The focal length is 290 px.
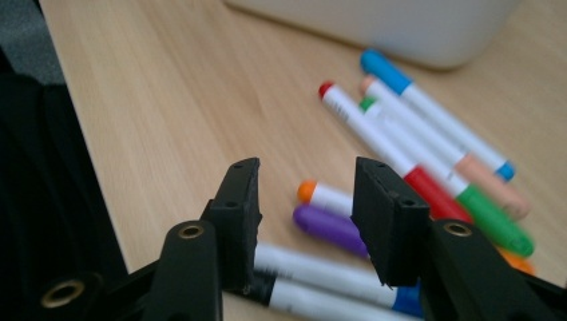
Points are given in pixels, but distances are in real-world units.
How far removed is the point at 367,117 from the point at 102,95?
206 mm

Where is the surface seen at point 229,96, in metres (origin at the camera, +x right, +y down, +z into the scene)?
(-0.042, -0.050, 0.229)

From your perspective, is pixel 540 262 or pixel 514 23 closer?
pixel 540 262

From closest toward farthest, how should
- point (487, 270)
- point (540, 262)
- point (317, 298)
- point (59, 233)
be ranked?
point (487, 270), point (317, 298), point (540, 262), point (59, 233)

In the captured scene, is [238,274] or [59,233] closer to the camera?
[238,274]

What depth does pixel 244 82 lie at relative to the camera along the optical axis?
0.773ft

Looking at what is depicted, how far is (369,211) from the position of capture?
8.6 cm

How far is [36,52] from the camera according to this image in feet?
3.615

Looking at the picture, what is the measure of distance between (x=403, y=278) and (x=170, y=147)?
0.179 meters

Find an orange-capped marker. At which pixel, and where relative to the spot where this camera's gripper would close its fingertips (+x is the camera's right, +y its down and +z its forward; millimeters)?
(326, 197), offset (17, 15, 61)

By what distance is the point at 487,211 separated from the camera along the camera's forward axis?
16.9 centimetres

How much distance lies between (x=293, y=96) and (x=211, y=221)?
172 millimetres

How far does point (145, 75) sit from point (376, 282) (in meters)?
0.228

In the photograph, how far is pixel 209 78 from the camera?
0.237m

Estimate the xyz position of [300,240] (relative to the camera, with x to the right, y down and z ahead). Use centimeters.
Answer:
(1.1, 4.9, 18.0)

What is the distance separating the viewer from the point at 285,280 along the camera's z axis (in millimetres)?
155

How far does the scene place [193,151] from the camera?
20.7 cm

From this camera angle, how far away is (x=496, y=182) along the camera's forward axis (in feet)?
0.581
